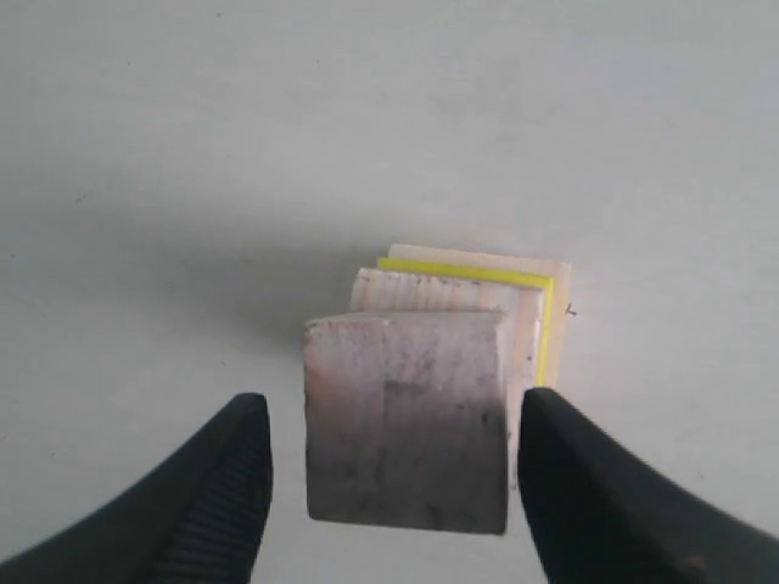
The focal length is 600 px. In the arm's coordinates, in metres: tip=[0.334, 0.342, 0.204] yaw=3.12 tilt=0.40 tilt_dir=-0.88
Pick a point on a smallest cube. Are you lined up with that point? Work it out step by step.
Smallest cube: pixel (407, 420)
Spot straight below the gripper: (395, 437)
Gap right in the picture ≈ 0.003 m
Gap up in the picture ≈ 0.003 m
Picture right, in the arm's axes = (cos(yaw), sin(yaw)) = (cos(3.12), sin(3.12)) = (-1.000, 0.022)
Picture up, in the arm's axes = (-sin(yaw), cos(yaw)) = (-0.022, -1.000)
Move = gap right × picture right + gap up × picture up = 0.003 × (-1.000, 0.022) + 0.003 × (-0.022, -1.000) = (-0.003, -0.003) m
New position = tip + move = (0.334, 0.342) + (-0.003, -0.003) = (0.331, 0.339) m
Distance to move = √((-0.003)² + (-0.003)²) = 0.004 m
Lined up (within 0.02 m)? 0.004 < 0.02, so yes
